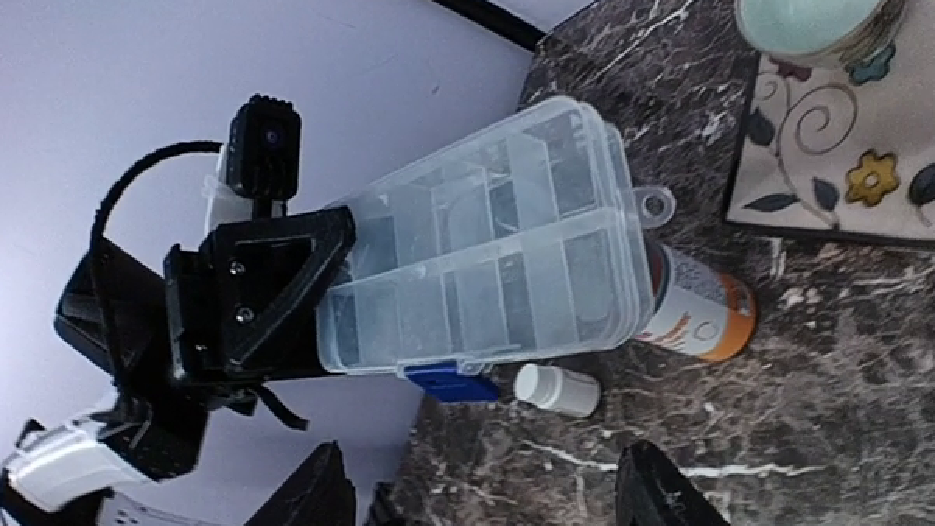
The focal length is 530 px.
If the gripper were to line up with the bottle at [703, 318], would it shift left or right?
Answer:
Right
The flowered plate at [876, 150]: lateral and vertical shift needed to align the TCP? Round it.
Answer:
Right by 21 cm and up by 1 cm
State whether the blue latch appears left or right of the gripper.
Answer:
Left
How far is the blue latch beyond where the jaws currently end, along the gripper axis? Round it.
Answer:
5 cm
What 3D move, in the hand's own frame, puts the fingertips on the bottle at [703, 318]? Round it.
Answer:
Right by 12 cm, down by 8 cm and forward by 15 cm
